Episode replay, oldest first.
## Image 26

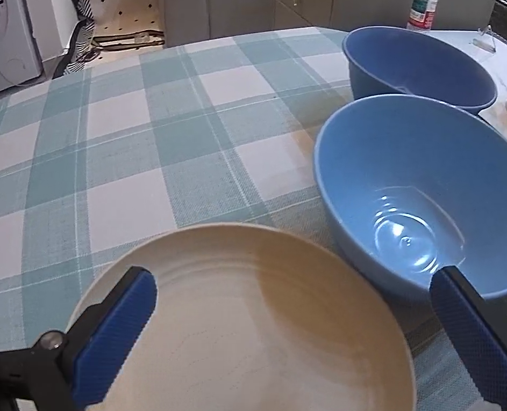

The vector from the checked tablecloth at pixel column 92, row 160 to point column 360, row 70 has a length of 10.7 inches.
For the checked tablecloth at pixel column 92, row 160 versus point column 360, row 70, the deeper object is the checked tablecloth at pixel column 92, row 160.
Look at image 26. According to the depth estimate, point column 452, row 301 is 3.4 inches from the camera.
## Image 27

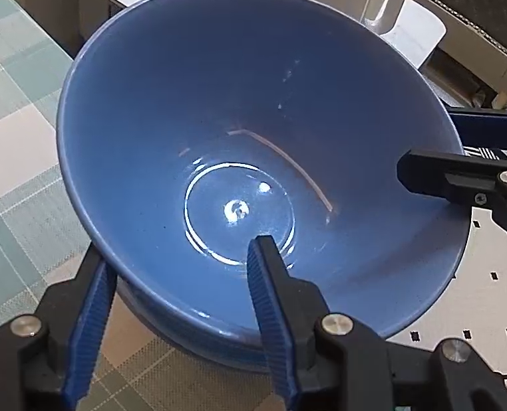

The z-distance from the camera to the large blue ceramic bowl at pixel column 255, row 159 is 8.5 inches.
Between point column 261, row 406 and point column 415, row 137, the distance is 6.9 inches.
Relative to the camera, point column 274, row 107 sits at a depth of 8.3 inches.
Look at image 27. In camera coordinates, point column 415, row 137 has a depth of 7.3 inches.
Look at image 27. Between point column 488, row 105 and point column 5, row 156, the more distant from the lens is point column 488, row 105.
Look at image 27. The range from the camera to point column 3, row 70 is 12.5 inches.
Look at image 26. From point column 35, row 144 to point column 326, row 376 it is 14.8 inches.
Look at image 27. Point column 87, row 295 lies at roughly 3.6 inches from the camera.
